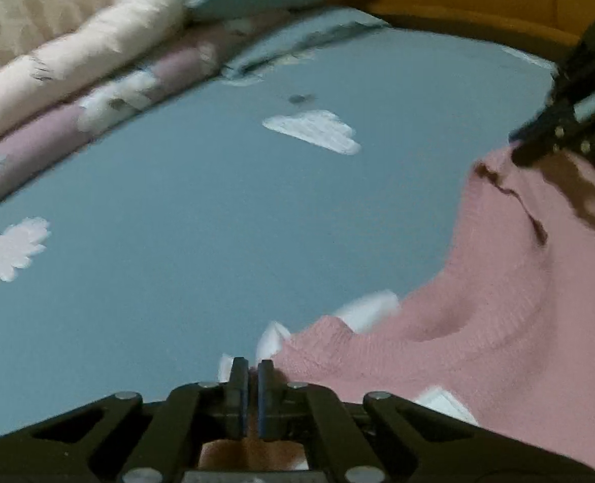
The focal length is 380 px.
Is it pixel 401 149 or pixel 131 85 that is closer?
pixel 401 149

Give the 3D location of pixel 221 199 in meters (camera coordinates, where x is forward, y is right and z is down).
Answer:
(0.325, -0.065, -0.037)

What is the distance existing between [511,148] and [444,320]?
0.144 meters

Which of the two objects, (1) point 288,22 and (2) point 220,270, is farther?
(1) point 288,22

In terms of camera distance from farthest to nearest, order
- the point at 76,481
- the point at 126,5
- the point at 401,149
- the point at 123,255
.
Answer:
the point at 126,5 > the point at 401,149 > the point at 123,255 > the point at 76,481

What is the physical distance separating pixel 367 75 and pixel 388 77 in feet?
0.112

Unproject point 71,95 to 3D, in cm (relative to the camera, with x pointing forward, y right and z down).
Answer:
(54.0, -38.0, -26.6)

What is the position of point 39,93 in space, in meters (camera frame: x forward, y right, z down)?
(0.490, -0.415, -0.262)

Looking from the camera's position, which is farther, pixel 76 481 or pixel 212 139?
pixel 212 139

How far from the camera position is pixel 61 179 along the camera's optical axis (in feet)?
1.534

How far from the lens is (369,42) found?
683 millimetres

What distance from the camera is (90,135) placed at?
0.558 m

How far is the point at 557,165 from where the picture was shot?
219 millimetres

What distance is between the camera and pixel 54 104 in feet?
1.726

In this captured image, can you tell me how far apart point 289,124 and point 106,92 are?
1.196 feet

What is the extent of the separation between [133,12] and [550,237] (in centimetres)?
66.8

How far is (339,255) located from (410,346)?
0.334 ft

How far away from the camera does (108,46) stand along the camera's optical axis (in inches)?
20.68

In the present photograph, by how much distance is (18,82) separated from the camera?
0.462 metres

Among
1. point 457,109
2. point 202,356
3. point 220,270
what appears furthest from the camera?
point 457,109

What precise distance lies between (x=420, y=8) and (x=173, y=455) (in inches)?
35.64

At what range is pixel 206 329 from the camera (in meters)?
0.221

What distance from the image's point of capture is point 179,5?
1.831 feet
